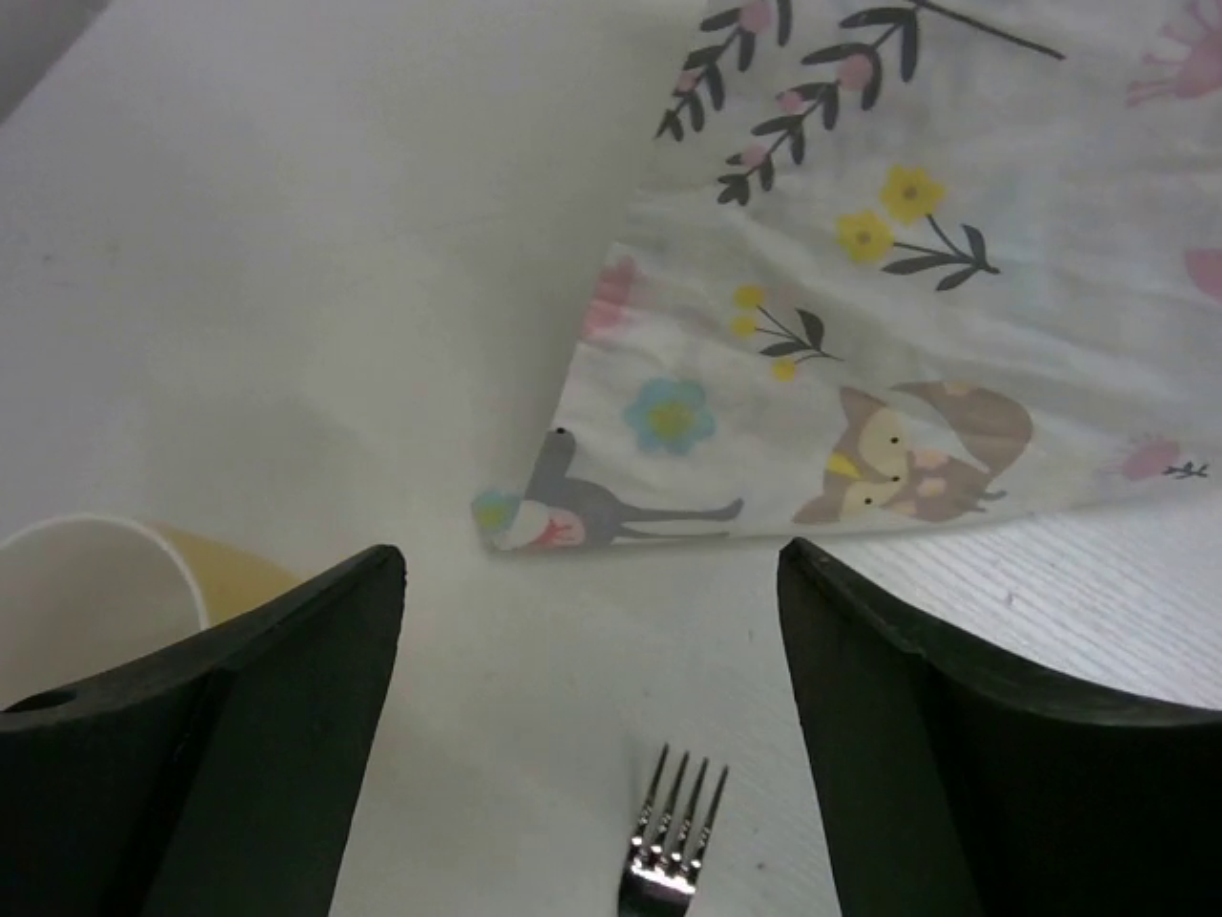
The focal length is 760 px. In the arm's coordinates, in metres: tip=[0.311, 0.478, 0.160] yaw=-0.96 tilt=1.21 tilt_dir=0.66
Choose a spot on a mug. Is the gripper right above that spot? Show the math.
Mug: at (100, 591)
Where the gripper would land: (648, 631)
Gap right in the image ≈ -0.143 m
Gap up in the image ≈ 0.005 m
Image right, in the arm's axes = (cos(yaw), sin(yaw)) = (cos(-0.96), sin(-0.96)) = (0.574, -0.819)
Image up, in the arm's axes = (-sin(yaw), cos(yaw)) = (0.819, 0.574)
Move = gap right × image right + gap up × image up = -0.143 × (0.574, -0.819) + 0.005 × (0.819, 0.574) = (-0.078, 0.120) m
Goal = tip + move = (0.311, 0.478) + (-0.078, 0.120) = (0.233, 0.598) m
Length of the move = √((-0.078)² + 0.120²) = 0.143 m
Lined up (within 0.02 m)? 0.143 ≥ 0.02, so no
